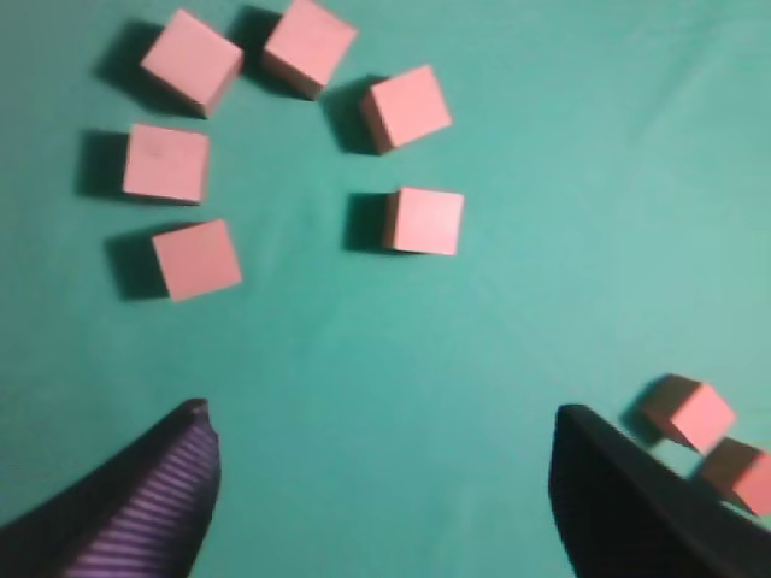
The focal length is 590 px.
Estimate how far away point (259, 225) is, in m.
0.30
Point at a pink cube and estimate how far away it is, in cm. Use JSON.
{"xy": [190, 59], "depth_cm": 26.1}
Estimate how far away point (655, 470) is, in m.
0.09
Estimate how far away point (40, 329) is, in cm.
27.6
